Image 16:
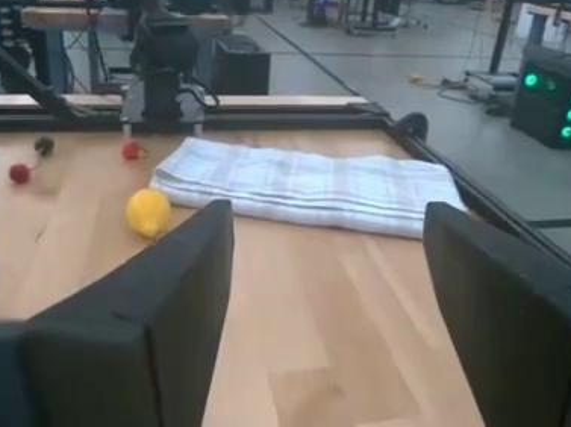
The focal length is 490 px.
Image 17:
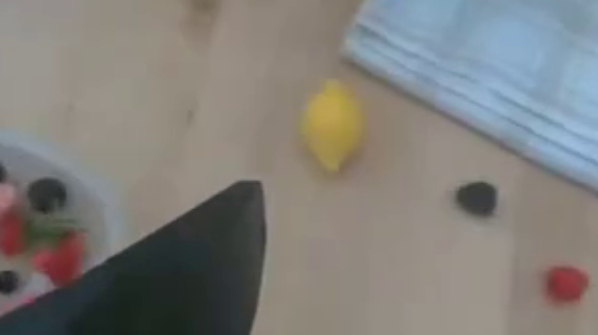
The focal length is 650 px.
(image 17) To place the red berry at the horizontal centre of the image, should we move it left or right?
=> left
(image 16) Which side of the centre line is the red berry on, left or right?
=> left
